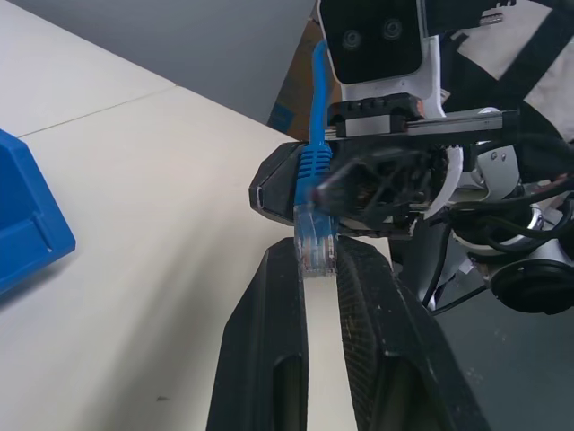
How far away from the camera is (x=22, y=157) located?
18.5 cm

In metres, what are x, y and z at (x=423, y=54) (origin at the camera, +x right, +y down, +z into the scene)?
(0.053, -0.063, 0.136)

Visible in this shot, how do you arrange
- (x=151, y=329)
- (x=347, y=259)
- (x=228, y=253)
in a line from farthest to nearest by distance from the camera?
(x=228, y=253) → (x=151, y=329) → (x=347, y=259)

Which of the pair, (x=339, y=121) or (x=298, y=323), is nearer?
(x=298, y=323)

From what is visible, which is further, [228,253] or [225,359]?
[228,253]

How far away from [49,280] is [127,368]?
0.073 meters

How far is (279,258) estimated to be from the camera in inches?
3.25

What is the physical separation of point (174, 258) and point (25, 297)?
10.0 cm

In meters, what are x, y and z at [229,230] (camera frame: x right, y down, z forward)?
(-0.055, 0.013, 0.333)

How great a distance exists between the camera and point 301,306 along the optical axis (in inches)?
2.69

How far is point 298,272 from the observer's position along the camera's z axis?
0.078m

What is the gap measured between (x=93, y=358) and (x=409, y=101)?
0.657 feet

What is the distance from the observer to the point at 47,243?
7.52 inches

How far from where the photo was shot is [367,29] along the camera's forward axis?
5.29 inches

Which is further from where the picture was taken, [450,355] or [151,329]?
[151,329]

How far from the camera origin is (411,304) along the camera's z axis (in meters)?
0.066

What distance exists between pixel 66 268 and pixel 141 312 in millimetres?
54

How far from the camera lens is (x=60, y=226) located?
7.85 inches

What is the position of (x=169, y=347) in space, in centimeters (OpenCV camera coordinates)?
(-7.0, 7.8, 21.0)

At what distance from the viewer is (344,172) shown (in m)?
0.107

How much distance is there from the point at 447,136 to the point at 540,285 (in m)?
0.238

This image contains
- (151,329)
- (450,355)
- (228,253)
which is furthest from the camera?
(228,253)

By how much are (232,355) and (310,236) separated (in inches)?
1.74
